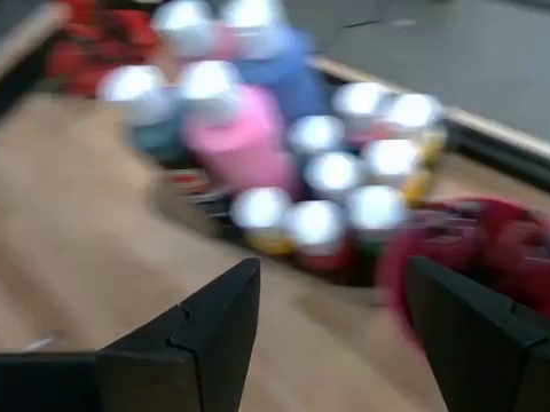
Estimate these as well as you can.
Operator: How long is a straight line from the fingertips to the grey bin near <188, 188> (cm)? Just the number.
Robot: 17.7
Operator: Is the red cup near <480, 269> on the gripper's line, within 5 cm?
Robot: Nope.
Operator: If we only count the gripper's forward direction, how far is the red cup near <480, 269> from the fingertips (cm)? Just the number.
Robot: 6.5
